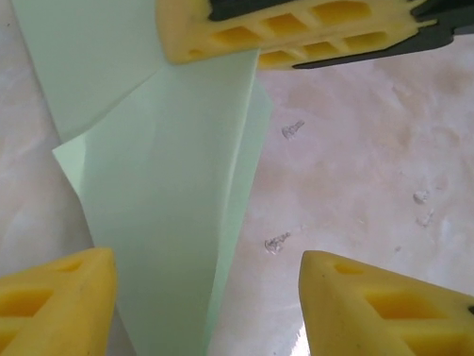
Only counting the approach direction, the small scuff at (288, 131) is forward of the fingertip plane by 8.9 centimeters.
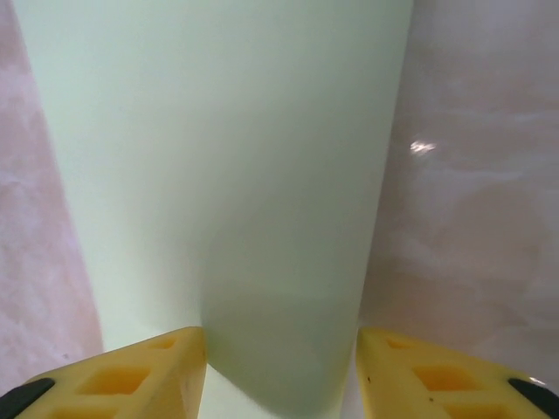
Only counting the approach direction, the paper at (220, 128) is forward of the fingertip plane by 2.9 centimeters.
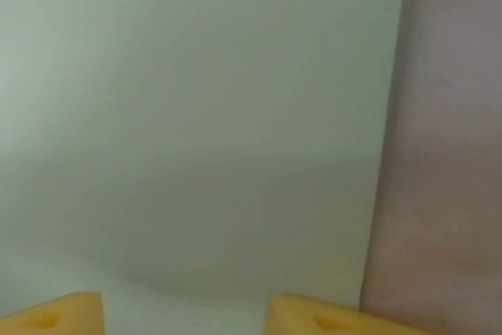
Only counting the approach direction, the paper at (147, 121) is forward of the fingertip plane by 1.4 centimeters.
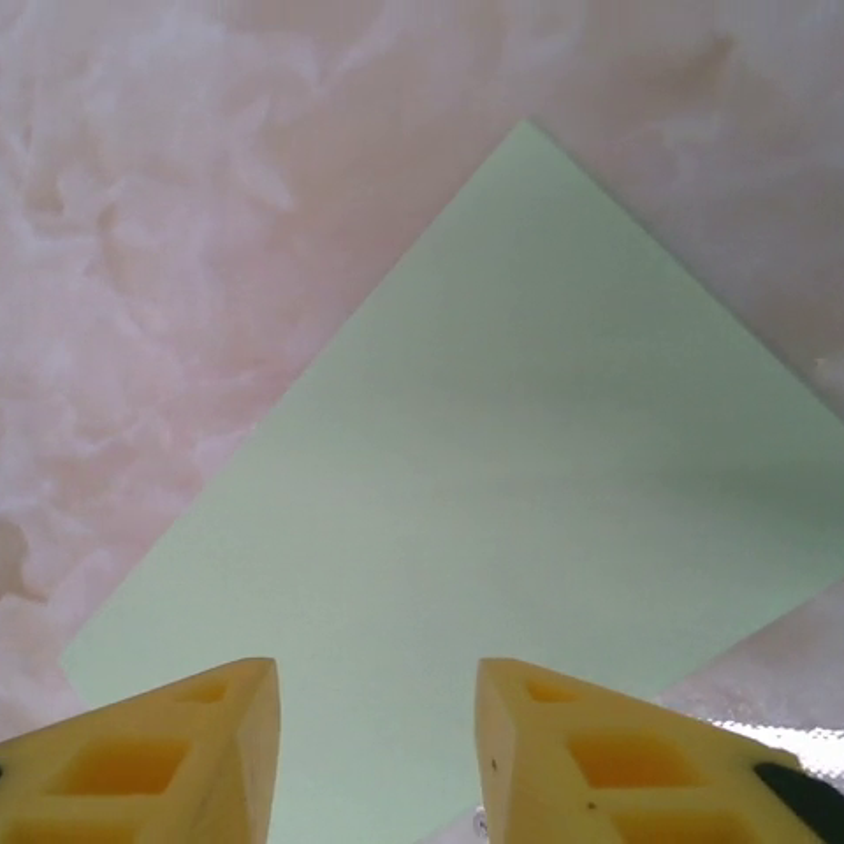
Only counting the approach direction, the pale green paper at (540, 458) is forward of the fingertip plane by 5.1 centimeters.
